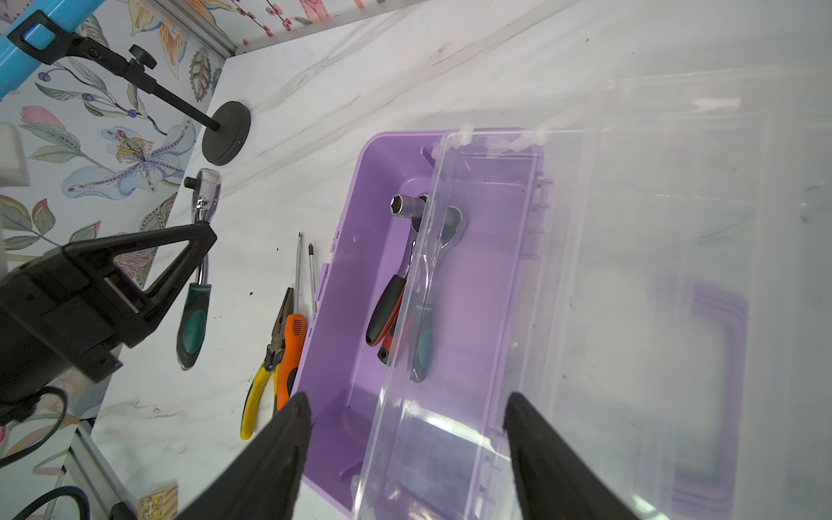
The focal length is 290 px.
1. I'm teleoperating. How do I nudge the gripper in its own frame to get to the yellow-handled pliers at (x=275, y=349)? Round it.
6 inches to the left / 6 inches down / 8 inches forward
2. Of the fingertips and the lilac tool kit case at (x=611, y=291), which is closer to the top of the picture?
the lilac tool kit case at (x=611, y=291)
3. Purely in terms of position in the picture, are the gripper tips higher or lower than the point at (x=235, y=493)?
higher
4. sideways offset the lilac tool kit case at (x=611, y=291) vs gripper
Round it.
6 inches to the right
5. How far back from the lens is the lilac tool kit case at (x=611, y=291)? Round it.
8 inches
